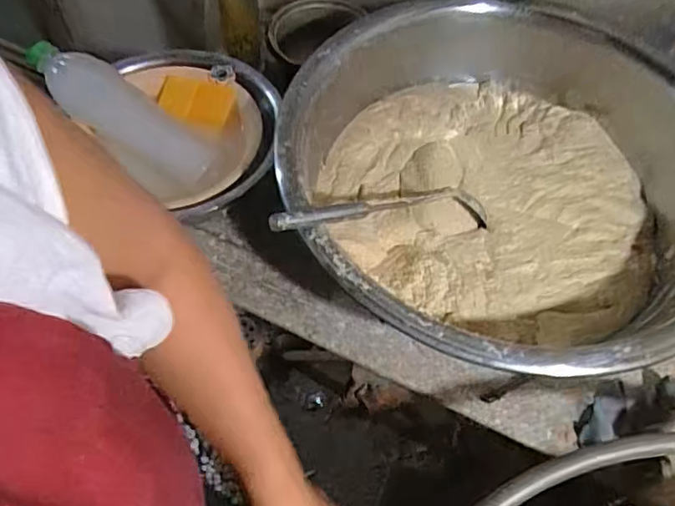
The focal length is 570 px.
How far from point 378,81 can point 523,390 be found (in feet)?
1.67

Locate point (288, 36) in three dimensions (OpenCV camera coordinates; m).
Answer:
(-0.087, -0.388, 1.007)

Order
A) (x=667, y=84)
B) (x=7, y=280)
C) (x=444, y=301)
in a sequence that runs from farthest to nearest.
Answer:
1. (x=667, y=84)
2. (x=444, y=301)
3. (x=7, y=280)

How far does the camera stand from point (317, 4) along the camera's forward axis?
3.361ft

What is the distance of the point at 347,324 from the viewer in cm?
75.8

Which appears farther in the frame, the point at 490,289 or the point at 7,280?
the point at 490,289

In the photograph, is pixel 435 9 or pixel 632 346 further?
pixel 435 9

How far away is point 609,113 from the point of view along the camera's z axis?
915 millimetres

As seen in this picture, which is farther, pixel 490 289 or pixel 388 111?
pixel 388 111

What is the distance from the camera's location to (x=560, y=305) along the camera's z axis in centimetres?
73.0

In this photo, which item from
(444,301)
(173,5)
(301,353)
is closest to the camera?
(444,301)

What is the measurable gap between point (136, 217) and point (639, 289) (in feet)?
2.20

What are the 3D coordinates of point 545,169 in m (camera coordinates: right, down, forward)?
(0.312, -0.124, 0.836)

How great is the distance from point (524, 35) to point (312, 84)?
38.1 centimetres

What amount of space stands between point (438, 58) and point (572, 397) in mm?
550

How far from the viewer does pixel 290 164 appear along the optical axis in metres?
0.69

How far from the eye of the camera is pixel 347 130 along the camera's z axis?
878 mm

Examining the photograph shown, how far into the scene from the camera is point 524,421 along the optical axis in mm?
709

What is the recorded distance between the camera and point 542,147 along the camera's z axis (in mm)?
855

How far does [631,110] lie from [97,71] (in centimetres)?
82.5

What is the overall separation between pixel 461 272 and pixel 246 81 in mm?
439

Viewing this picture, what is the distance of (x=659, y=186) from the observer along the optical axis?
92.3 cm

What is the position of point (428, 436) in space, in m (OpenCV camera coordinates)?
(0.213, 0.425, 1.330)
